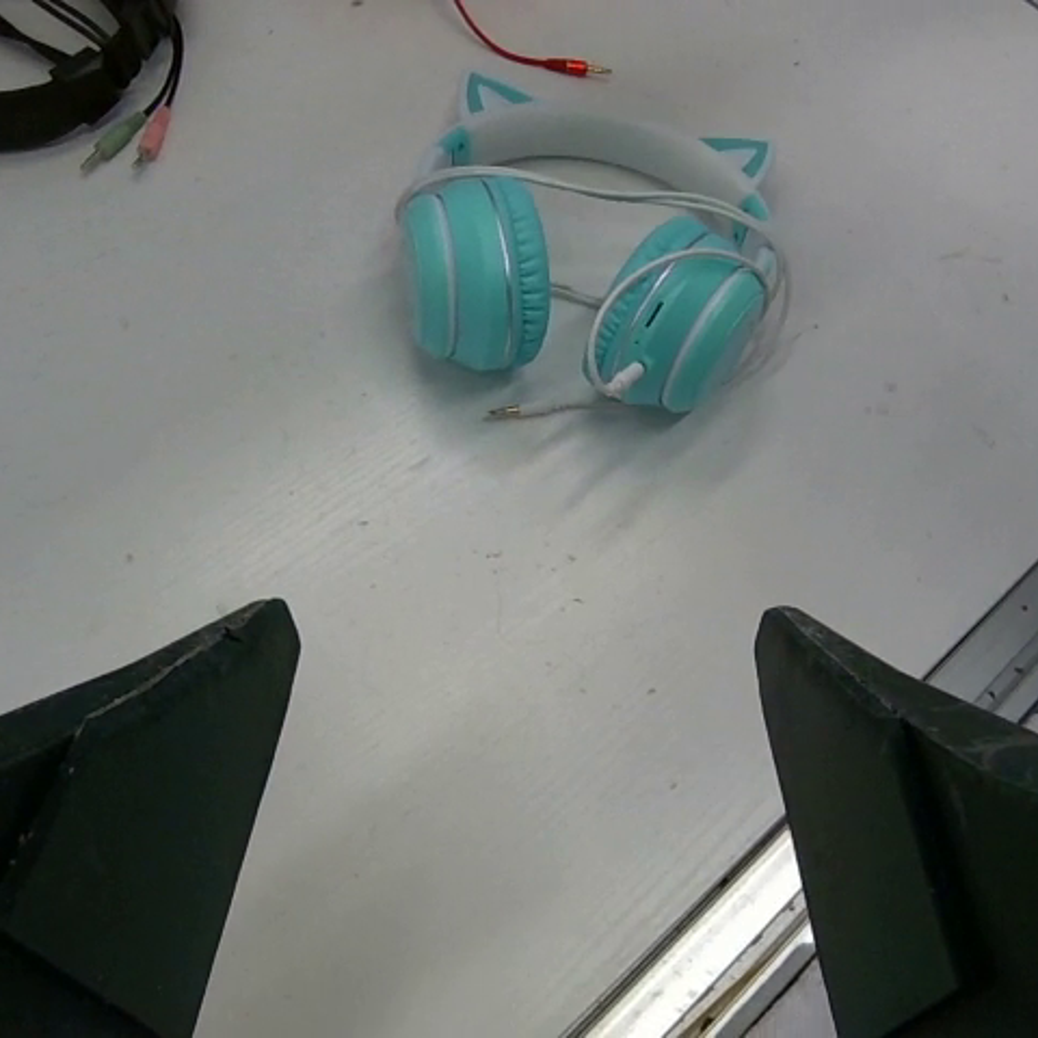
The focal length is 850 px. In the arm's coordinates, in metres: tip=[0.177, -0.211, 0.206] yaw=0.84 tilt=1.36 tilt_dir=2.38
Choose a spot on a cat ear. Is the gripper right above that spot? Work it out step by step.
Cat ear: at (478, 96)
Where the gripper would land: (471, 800)
Offset right in the picture ≈ -0.015 m
Offset up in the picture ≈ 0.353 m
Picture right, in the arm's axes = (cos(yaw), sin(yaw)) = (cos(0.84), sin(0.84)) = (0.667, 0.745)
Picture up, in the arm's axes = (-sin(yaw), cos(yaw)) = (-0.745, 0.667)
Move = offset right · picture right + offset up · picture up = -0.015 · (0.667, 0.745) + 0.353 · (-0.745, 0.667) = (-0.273, 0.224) m
Target = tip + move = (0.177, -0.211) + (-0.273, 0.224) = (-0.096, 0.013) m
Distance to move = √((-0.273)² + 0.224²) = 0.353 m
Lined up (within 0.02 m)? 0.353 ≥ 0.02, so no
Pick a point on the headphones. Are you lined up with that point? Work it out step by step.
Headphones: at (677, 325)
Where the gripper would land: (471, 800)
Offset right in the picture ≈ 0.069 m
Offset up in the picture ≈ 0.170 m
Picture right, in the arm's axes = (cos(yaw), sin(yaw)) = (cos(0.84), sin(0.84)) = (0.667, 0.745)
Picture up, in the arm's axes = (-sin(yaw), cos(yaw)) = (-0.745, 0.667)
Move = offset right · picture right + offset up · picture up = 0.069 · (0.667, 0.745) + 0.170 · (-0.745, 0.667) = (-0.081, 0.165) m
Target = tip + move = (0.177, -0.211) + (-0.081, 0.165) = (0.096, -0.046) m
Distance to move = √((-0.081)² + 0.165²) = 0.184 m
Lined up (within 0.02 m)? 0.184 ≥ 0.02, so no
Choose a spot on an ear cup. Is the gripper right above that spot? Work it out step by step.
Ear cup: at (474, 236)
Where the gripper would land: (471, 800)
Offset right in the picture ≈ -0.012 m
Offset up in the picture ≈ 0.201 m
Picture right, in the arm's axes = (cos(yaw), sin(yaw)) = (cos(0.84), sin(0.84)) = (0.667, 0.745)
Picture up, in the arm's axes = (-sin(yaw), cos(yaw)) = (-0.745, 0.667)
Move = offset right · picture right + offset up · picture up = -0.012 · (0.667, 0.745) + 0.201 · (-0.745, 0.667) = (-0.158, 0.125) m
Target = tip + move = (0.177, -0.211) + (-0.158, 0.125) = (0.019, -0.086) m
Distance to move = √((-0.158)² + 0.125²) = 0.201 m
Lined up (within 0.02 m)? 0.201 ≥ 0.02, so no
